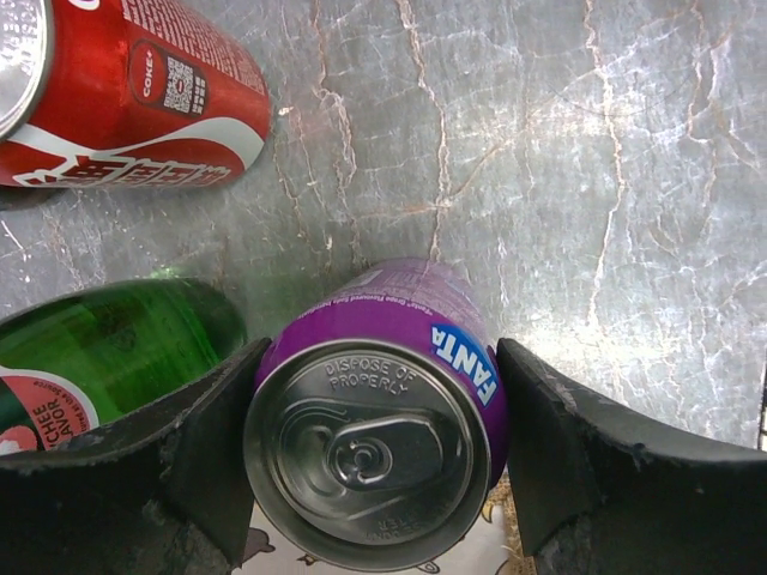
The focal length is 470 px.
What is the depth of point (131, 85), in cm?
11.1
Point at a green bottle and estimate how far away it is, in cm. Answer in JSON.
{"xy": [89, 356], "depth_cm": 13.4}
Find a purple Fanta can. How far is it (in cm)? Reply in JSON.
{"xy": [376, 424], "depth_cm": 9.7}
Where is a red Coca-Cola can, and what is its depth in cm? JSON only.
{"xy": [126, 92], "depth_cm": 11.1}
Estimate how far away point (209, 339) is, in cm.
18.5
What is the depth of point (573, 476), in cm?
8.6
